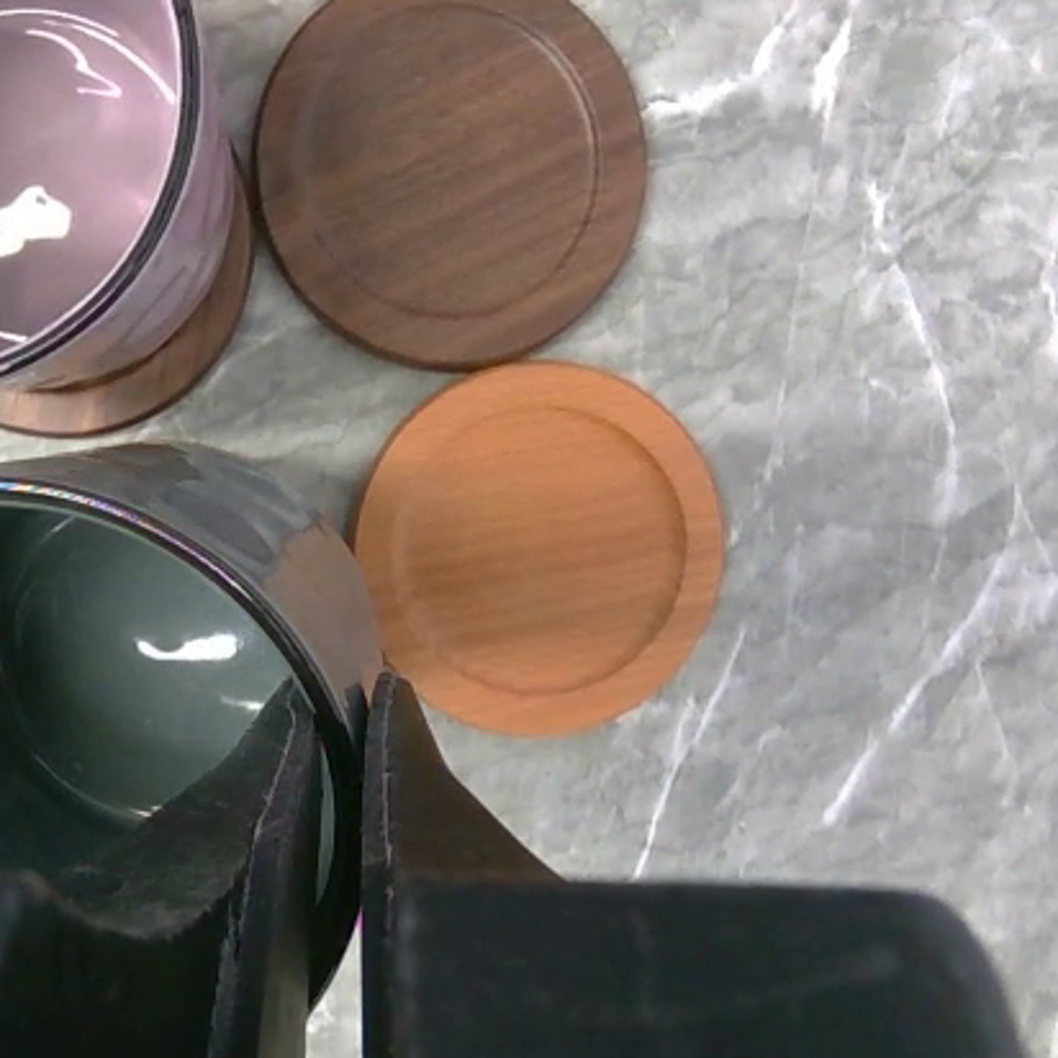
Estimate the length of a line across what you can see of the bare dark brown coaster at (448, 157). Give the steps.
Actual span ≈ 9.0 cm
Edge pixels: (252, 168), (648, 168)
Apparent span = 648 - 252 = 396 px
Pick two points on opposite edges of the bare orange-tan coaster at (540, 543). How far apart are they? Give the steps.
Actual span ≈ 8.9 cm
Edge pixels: (491, 367), (596, 725)
Apparent span = sqrt((596 - 491)^2 + (725 - 367)^2) = 373 px
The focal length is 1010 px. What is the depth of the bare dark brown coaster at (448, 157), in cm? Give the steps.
Depth = focal length * actual span / apparent span = 1010 * 9.0 / 396 = 23.0 cm
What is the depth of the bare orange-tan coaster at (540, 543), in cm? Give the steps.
Depth = focal length * actual span / apparent span = 1010 * 8.9 / 373 = 24.1 cm
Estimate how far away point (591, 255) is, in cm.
23.1
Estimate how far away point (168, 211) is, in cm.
14.5
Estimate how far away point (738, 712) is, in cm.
25.6
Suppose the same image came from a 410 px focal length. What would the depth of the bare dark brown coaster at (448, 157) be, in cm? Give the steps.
Depth = focal length * actual span / apparent span = 410 * 9.0 / 396 = 9.3 cm
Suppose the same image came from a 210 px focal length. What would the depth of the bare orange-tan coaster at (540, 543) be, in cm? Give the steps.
Depth = focal length * actual span / apparent span = 210 * 8.9 / 373 = 5.0 cm
